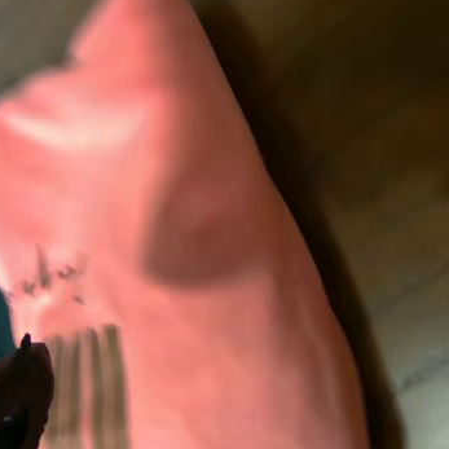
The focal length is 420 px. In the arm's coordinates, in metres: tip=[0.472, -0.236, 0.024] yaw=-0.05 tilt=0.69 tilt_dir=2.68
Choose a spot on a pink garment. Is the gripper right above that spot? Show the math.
Pink garment: pixel (172, 254)
Going straight down, the gripper lands at: (279, 365)
Error right in the image ≈ -0.030 m
Error up in the image ≈ 0.025 m
Image right, in the arm's axes = (cos(yaw), sin(yaw)) = (cos(-0.05), sin(-0.05)) = (0.999, -0.050)
Image up, in the arm's axes = (-sin(yaw), cos(yaw)) = (0.050, 0.999)
Move = error right * image right + error up * image up = -0.030 * (0.999, -0.050) + 0.025 * (0.050, 0.999) = (-0.029, 0.026) m
Target = tip + move = (0.472, -0.236) + (-0.029, 0.026) = (0.443, -0.210) m
Distance to move = sqrt((-0.029)^2 + 0.026^2) = 0.039 m
Lined up (within 0.02 m)? 0.039 >= 0.02, so no
